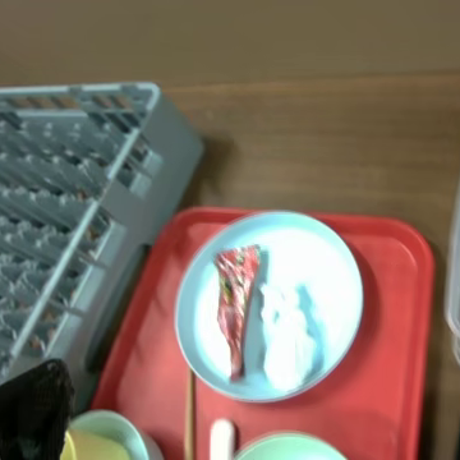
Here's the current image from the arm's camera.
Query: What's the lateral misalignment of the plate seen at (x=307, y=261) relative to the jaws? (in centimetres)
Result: right: 3.4
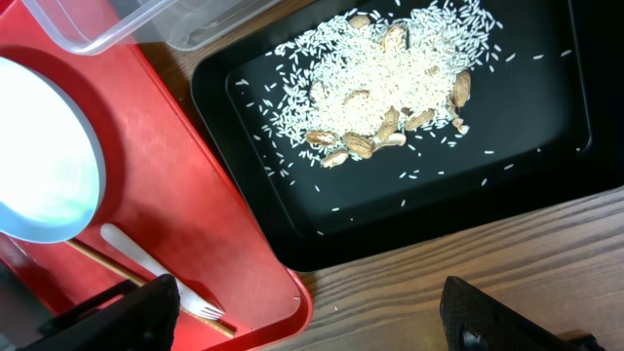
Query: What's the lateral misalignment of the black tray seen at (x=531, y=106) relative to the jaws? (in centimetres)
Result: right: 16.4
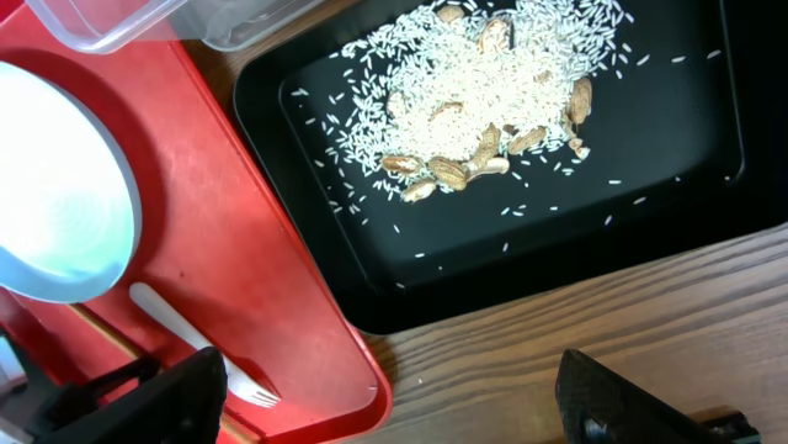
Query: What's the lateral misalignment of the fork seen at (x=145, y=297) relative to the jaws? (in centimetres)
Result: left: 20.1
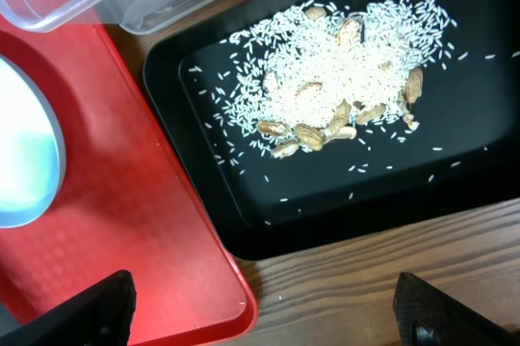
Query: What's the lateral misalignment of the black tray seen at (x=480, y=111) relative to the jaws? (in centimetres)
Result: right: 16.3
